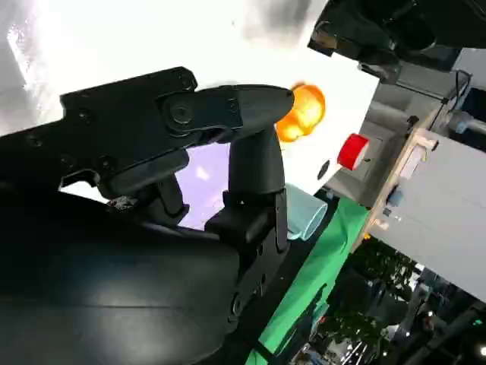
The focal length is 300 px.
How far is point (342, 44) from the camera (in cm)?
31.1
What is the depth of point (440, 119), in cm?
225.6
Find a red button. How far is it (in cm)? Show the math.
Position in the image: (351, 150)
Edge pixels: (345, 167), (361, 135)
Apparent size = √((361 − 345)² + (167 − 135)²) = 36 px
Physical size ≈ 9.5 cm
Distance = focal length × physical size ÷ apparent size = 300 × 9.5 ÷ 36 = 79.2 cm
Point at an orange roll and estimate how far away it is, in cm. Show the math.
Position in the image: (304, 109)
Edge pixels: (290, 142), (316, 85)
Apparent size = √((316 − 290)² + (142 − 85)²) = 63 px
Physical size ≈ 8.7 cm
Distance = focal length × physical size ÷ apparent size = 300 × 8.7 ÷ 63 = 41.4 cm
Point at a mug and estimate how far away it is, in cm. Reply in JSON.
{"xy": [304, 217], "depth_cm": 49.6}
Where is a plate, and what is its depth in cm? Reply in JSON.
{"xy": [209, 179], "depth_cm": 36.3}
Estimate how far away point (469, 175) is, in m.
2.058
